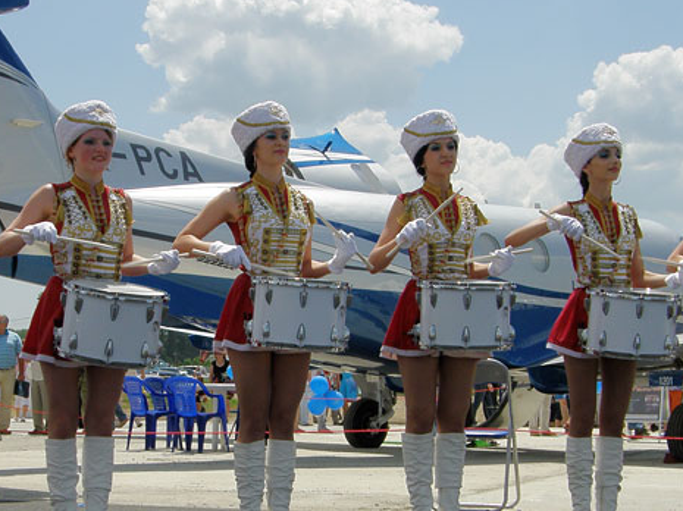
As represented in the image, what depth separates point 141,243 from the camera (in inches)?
464

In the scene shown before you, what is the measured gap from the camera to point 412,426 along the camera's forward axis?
5379 mm

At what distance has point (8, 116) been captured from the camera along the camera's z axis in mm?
12762

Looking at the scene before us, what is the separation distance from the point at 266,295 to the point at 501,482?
222 inches

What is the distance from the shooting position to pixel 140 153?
1460cm

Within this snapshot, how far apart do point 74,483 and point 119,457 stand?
8552mm

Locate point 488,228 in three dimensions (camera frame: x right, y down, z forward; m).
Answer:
(1.80, -0.33, 14.10)

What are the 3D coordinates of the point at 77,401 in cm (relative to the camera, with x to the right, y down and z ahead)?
(-114, 63, 480)

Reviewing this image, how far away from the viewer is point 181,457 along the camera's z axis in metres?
13.4

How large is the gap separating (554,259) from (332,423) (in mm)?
13182

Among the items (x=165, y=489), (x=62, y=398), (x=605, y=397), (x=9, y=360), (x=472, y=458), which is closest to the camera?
(x=62, y=398)

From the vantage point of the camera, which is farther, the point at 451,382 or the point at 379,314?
the point at 379,314

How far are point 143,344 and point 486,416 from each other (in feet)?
40.9

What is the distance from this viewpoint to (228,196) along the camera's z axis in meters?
5.26

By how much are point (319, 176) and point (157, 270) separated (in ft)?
37.6

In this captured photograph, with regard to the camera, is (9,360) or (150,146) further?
(9,360)

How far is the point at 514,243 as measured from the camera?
5.66 m

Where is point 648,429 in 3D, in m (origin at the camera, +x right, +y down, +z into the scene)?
(6.26, 3.56, 23.31)

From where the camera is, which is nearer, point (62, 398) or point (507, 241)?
point (62, 398)

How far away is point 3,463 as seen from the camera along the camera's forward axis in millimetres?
11552

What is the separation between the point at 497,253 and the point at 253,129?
1.33 meters

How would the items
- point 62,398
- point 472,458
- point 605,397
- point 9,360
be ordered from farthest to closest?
point 9,360 > point 472,458 > point 605,397 > point 62,398

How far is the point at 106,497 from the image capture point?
478 cm
